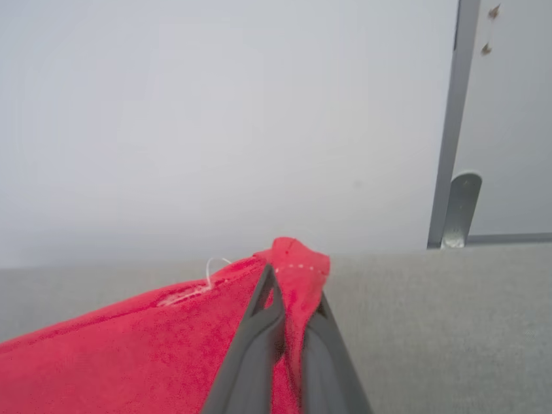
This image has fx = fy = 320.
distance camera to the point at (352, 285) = 29.8cm.
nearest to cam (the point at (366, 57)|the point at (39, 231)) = The point at (366, 57).
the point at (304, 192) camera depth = 46.8cm.
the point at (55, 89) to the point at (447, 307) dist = 48.1cm.
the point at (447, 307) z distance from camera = 26.2cm.
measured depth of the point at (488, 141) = 45.2cm.
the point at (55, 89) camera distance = 39.1cm.
